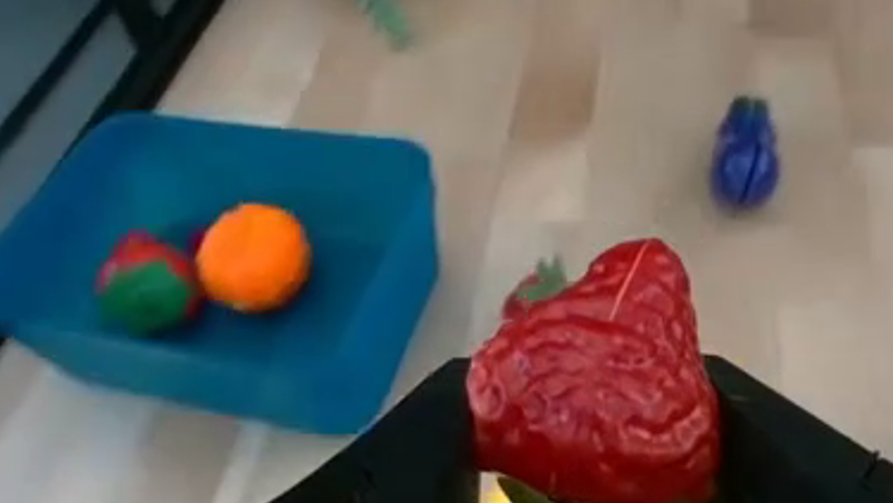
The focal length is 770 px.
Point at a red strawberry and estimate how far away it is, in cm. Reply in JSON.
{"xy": [591, 394], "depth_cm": 8.7}
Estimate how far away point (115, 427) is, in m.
0.346
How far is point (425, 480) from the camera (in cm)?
7.0
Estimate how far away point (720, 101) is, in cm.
44.0
